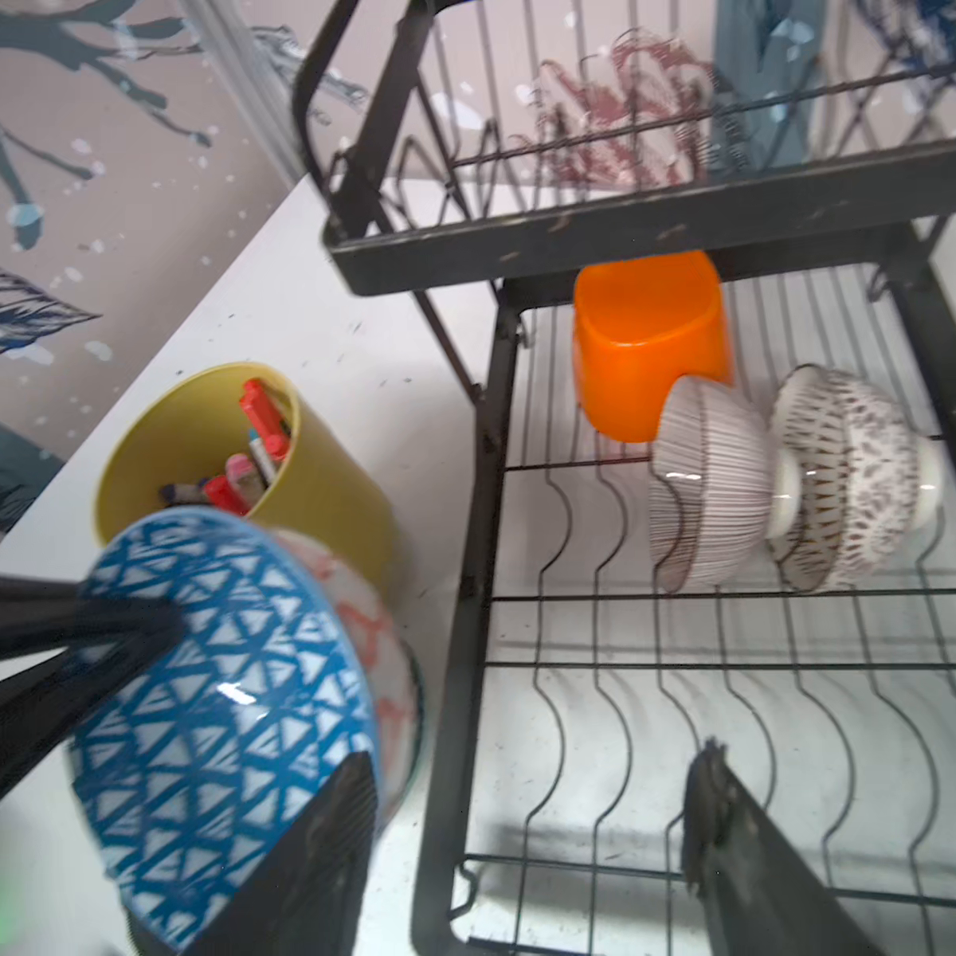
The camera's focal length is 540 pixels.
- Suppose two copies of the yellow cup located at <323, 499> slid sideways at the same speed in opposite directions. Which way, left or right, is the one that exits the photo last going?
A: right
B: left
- A
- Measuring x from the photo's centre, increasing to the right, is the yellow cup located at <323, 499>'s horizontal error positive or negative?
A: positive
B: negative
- B
